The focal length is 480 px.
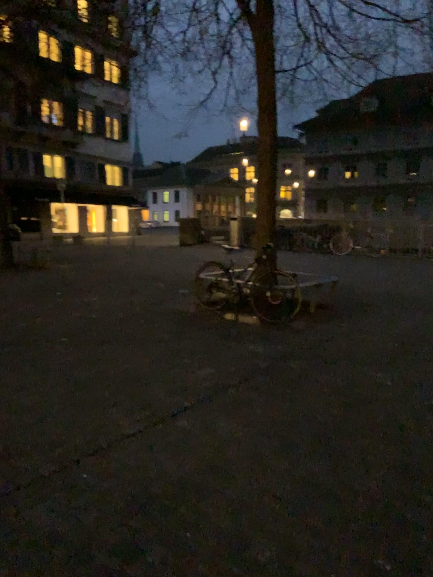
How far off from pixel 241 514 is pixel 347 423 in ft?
4.07

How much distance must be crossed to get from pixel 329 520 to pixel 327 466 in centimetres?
48

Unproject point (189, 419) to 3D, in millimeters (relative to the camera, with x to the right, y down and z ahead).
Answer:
(-172, 901, 3162)

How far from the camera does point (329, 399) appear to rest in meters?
3.56

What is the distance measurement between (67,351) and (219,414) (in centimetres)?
199

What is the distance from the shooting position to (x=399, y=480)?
8.17ft

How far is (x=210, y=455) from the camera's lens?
2.68 m

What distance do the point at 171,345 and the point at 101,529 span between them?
2.89m

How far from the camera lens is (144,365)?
4.25 meters

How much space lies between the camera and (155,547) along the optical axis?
191 cm

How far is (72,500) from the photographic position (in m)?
2.23

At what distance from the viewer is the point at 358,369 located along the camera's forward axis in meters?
4.21

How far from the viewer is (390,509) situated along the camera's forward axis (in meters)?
2.23

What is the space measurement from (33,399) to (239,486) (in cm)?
177

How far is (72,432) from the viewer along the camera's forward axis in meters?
2.91

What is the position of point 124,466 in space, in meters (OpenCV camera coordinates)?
(-0.48, 0.98, 2.54)

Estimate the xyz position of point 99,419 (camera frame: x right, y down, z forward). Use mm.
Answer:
(-752, 886, 3109)
